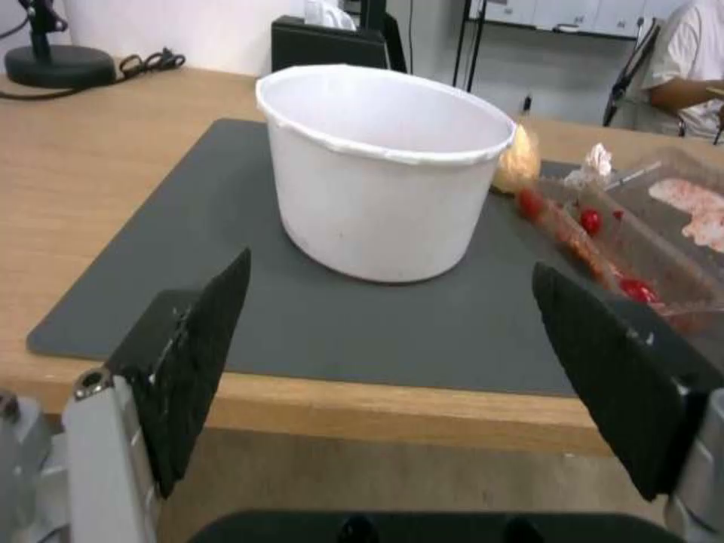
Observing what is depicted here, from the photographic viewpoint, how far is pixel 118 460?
0.065 meters

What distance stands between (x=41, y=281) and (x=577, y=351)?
1.142ft

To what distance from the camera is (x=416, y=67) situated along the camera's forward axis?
280.9 centimetres

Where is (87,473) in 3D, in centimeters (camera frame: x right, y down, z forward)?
(-4.7, 2.7, 6.3)

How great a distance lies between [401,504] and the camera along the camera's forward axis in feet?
3.368

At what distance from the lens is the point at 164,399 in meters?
0.080

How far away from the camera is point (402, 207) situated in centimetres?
27.7

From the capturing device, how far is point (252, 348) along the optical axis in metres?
0.251

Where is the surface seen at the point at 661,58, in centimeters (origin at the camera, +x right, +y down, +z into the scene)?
(138.7, -73.0, 167.6)

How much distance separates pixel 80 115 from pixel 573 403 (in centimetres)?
65.0

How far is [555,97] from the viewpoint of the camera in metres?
2.909

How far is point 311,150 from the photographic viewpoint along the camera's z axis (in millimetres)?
270

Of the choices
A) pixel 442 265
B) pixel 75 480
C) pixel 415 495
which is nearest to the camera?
pixel 75 480

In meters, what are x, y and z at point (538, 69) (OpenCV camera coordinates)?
(1.372, -1.163, 2.826)

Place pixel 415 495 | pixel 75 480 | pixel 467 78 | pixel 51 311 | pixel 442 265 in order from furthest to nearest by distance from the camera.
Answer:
pixel 467 78 > pixel 415 495 > pixel 442 265 > pixel 51 311 > pixel 75 480

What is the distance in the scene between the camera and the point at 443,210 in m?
0.287

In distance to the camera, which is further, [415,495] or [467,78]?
[467,78]

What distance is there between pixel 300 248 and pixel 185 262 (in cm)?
9.6

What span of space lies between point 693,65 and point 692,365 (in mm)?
2238

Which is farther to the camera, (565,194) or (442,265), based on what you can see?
(565,194)

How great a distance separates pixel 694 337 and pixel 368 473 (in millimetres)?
908

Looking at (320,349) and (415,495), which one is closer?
(320,349)

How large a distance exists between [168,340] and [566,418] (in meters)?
0.247
